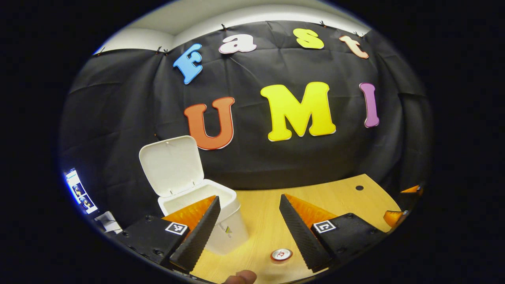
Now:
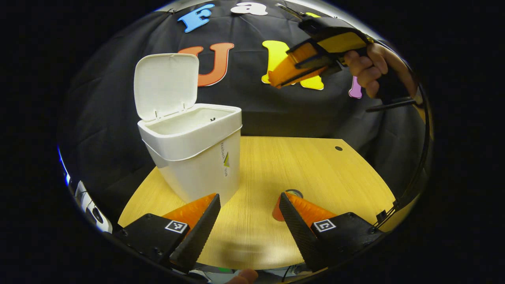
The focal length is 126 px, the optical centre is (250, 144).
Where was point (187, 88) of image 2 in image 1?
[191, 167]
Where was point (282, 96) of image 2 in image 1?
[293, 149]
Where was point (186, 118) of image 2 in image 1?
[197, 192]
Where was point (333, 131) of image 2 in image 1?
[355, 167]
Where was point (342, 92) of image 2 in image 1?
[357, 125]
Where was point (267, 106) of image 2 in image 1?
[280, 162]
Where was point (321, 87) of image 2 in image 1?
[333, 130]
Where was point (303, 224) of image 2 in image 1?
on the gripper
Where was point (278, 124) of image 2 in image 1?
[294, 177]
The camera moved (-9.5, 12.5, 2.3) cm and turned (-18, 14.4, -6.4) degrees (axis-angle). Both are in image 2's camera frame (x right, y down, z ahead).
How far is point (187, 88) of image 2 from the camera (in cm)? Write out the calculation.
In image 1: (191, 167)
Lens distortion: too large to triangulate
Estimated depth ~ 28.6 cm
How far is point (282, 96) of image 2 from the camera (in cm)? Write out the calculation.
In image 1: (293, 149)
Lens distortion: too large to triangulate
Estimated depth ~ 56.4 cm
